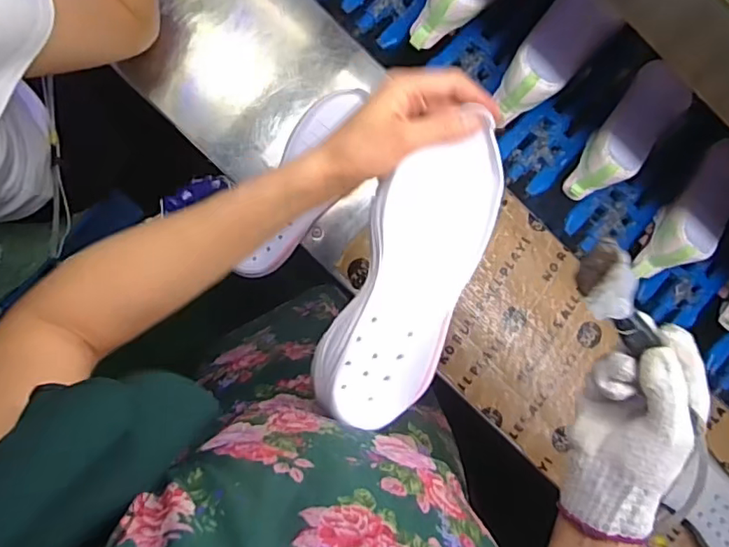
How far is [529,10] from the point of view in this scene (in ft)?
2.375

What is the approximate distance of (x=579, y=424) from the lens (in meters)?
0.418

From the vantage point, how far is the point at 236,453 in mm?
306

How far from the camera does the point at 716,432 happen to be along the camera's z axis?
73.0 centimetres

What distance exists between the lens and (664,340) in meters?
0.370

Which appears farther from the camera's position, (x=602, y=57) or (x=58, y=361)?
(x=602, y=57)

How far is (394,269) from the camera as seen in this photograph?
1.308 feet

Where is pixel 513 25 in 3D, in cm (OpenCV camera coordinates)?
(19.6, -32.5, 73.4)

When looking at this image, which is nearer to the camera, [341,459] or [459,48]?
[341,459]

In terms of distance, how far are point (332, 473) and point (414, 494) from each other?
0.162 ft

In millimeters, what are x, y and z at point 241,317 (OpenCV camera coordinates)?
(-156, 56, 708)

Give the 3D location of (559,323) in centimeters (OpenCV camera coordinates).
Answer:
(25.3, 6.5, 72.6)

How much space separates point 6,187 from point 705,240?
0.837 m

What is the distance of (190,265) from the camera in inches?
15.20

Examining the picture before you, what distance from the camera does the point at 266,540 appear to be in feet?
0.803

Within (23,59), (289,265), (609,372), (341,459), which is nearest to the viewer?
(341,459)

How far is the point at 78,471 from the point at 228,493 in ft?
0.240

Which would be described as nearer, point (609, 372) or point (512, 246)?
point (609, 372)

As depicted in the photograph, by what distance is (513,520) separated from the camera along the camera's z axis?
26.50 inches

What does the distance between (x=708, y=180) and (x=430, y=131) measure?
51.6 centimetres

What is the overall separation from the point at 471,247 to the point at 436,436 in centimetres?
21.0

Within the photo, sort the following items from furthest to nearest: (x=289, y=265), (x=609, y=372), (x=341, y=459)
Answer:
(x=289, y=265)
(x=609, y=372)
(x=341, y=459)

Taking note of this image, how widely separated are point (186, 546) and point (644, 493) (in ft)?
1.013
